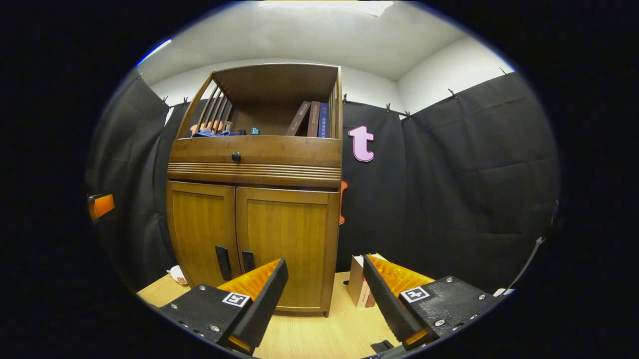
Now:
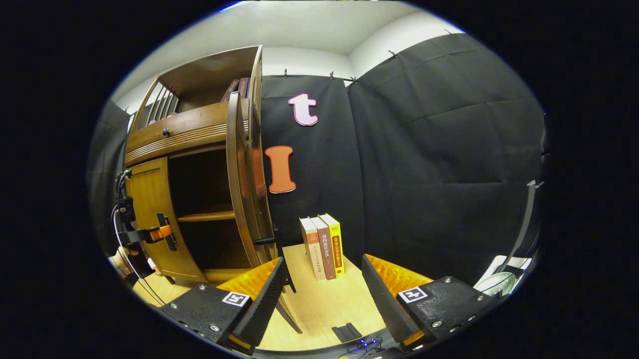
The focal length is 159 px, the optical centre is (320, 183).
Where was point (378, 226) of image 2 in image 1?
[410, 264]
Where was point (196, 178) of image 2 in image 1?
hidden
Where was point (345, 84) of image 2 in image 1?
[400, 118]
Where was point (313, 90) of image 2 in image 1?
[371, 123]
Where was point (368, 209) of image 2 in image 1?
[404, 247]
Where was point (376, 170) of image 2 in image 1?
[420, 212]
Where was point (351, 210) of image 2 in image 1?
[391, 247]
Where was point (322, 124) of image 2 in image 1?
[377, 162]
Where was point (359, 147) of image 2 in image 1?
[406, 187]
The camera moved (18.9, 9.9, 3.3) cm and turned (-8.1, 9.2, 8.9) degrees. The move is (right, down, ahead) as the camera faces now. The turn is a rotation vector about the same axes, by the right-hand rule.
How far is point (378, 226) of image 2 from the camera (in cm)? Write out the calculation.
Same point in image 1: (410, 264)
Lens distortion: too large to triangulate
Depth by eye ≈ 109.5 cm
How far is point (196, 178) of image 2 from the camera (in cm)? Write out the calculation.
Same point in image 1: hidden, so can't triangulate
Depth by eye ≈ 68.6 cm
